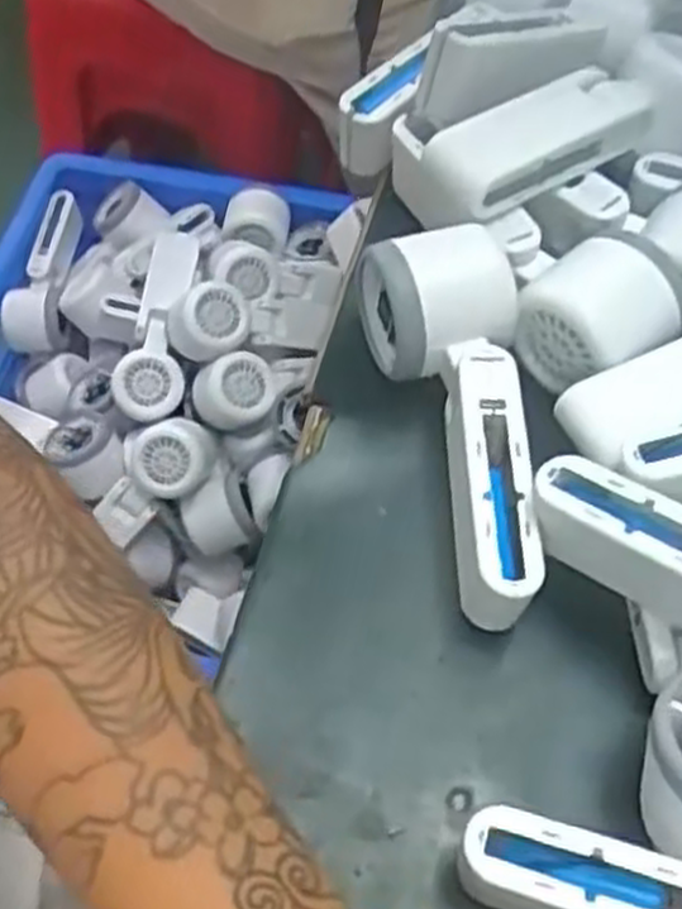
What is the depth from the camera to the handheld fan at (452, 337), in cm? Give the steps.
Edge pixels: (442, 227), (482, 629)
Real size across the line of sight ≈ 16.0 cm
Apparent size = sqrt((482 - 442)^2 + (629 - 227)^2) = 404 px
Focal length ≈ 1010 px
Depth = focal length * real size / apparent size = 1010 * 16.0 / 404 = 40.0 cm
